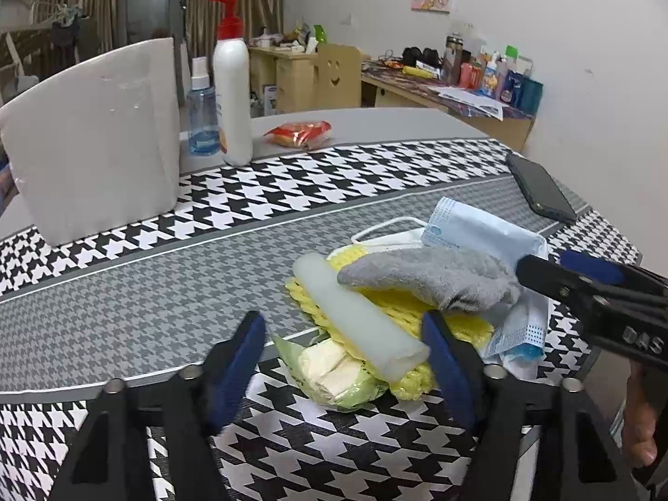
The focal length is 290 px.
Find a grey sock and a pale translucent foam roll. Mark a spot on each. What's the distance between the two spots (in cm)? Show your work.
Grey sock: at (438, 276), depth ≈ 12.9 cm
Pale translucent foam roll: at (359, 311), depth ≈ 12.9 cm
Offset in the image plane ≈ 4.1 cm
Depth offset = 12.9 − 12.9 = 0.0 cm
Distance = √(offset in the image plane² + depth offset²) = √(4.1² + 0.0²) = 4.1 cm
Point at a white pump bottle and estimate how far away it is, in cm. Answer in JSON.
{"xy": [233, 88], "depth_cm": 24.6}
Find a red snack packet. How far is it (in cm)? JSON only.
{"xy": [300, 133], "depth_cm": 33.7}
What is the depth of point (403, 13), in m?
1.26
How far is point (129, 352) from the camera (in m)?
0.13
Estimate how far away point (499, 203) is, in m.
0.29
